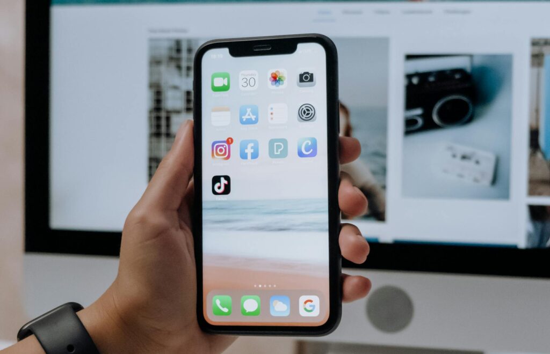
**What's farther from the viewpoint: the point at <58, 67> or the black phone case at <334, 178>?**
The point at <58, 67>

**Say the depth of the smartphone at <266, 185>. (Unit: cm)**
29 centimeters

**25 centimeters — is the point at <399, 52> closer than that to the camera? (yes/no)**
No

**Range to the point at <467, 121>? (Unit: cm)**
32 centimeters

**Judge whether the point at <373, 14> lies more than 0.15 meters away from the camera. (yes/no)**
Yes

